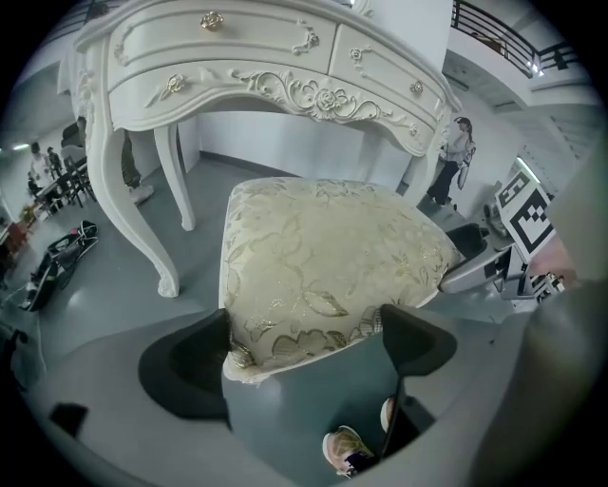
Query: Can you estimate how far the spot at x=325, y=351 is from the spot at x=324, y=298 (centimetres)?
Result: 4.1
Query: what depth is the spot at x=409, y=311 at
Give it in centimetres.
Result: 7.7
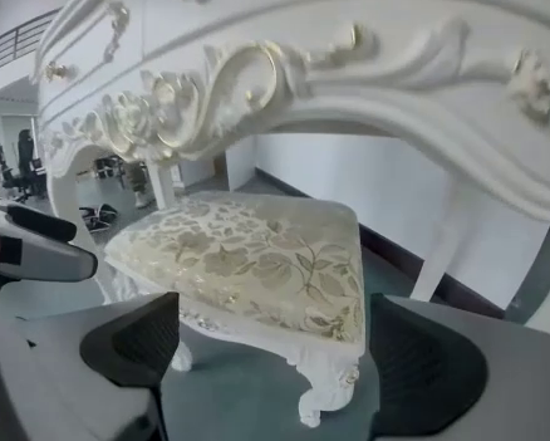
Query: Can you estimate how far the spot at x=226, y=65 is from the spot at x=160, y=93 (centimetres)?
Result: 6.5
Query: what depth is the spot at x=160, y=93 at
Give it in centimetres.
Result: 11.5
